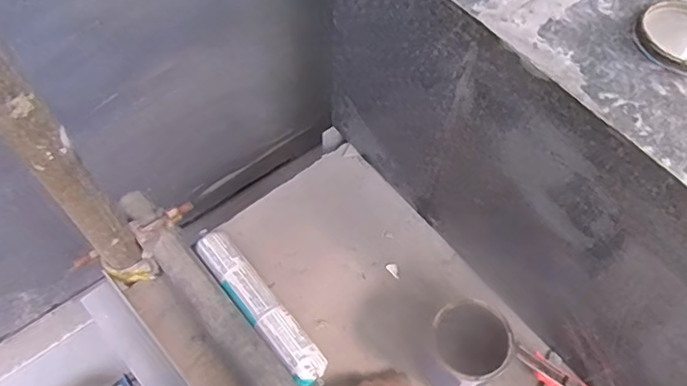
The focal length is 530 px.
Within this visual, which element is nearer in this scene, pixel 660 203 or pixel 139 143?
pixel 660 203

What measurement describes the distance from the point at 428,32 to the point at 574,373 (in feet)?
1.677

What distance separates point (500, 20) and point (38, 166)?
0.476 meters

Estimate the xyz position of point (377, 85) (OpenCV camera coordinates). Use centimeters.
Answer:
(4.8, -14.9, 73.9)

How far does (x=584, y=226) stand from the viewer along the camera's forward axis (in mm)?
543

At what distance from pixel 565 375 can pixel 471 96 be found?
0.413 meters

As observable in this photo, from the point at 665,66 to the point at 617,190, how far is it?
12.1 cm

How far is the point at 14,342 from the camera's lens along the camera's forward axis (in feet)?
3.786

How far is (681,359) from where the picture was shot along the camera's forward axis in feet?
1.754

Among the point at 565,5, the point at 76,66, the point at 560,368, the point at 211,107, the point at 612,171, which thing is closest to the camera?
the point at 612,171

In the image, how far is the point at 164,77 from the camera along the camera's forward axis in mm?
926

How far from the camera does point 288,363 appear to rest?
705 mm

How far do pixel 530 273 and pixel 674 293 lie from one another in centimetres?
22.1

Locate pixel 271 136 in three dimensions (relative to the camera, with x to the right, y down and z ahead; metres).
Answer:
(-0.167, -0.130, 1.252)

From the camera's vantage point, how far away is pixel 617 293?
0.561 m

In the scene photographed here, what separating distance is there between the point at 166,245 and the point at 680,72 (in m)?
0.676

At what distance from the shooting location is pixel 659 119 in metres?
0.445

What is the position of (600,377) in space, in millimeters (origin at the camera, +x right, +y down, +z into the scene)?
(345, 248, 690)

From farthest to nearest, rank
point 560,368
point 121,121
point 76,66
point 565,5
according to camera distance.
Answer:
1. point 121,121
2. point 76,66
3. point 560,368
4. point 565,5

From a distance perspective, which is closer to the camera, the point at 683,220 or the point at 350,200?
the point at 683,220

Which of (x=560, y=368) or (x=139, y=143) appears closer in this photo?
(x=560, y=368)

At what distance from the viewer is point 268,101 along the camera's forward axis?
44.33 inches

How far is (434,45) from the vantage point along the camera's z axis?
0.579 meters
